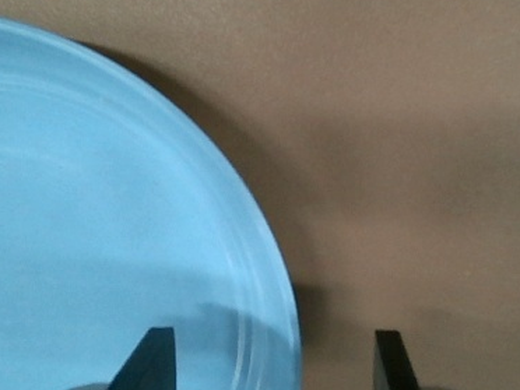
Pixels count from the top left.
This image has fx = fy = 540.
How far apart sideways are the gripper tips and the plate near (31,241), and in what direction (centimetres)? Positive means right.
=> -8.0
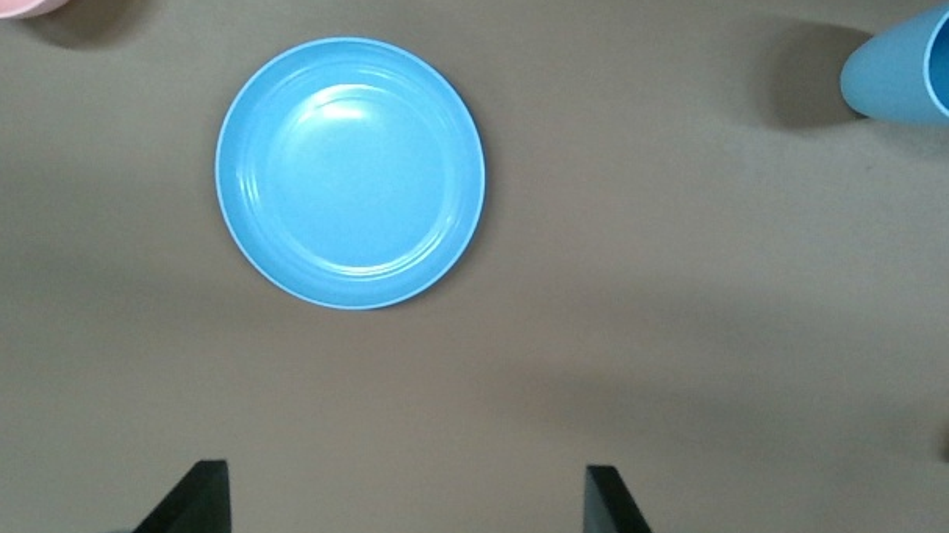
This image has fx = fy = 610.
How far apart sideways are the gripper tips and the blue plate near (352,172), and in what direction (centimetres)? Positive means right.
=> -6.3
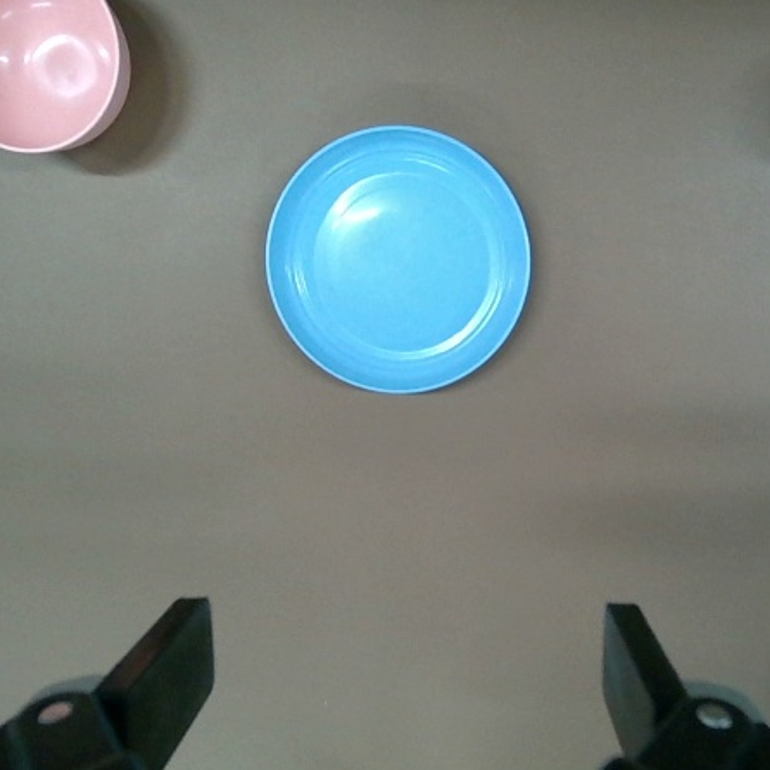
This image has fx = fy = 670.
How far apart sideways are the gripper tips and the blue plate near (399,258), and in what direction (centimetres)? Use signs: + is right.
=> -3.1
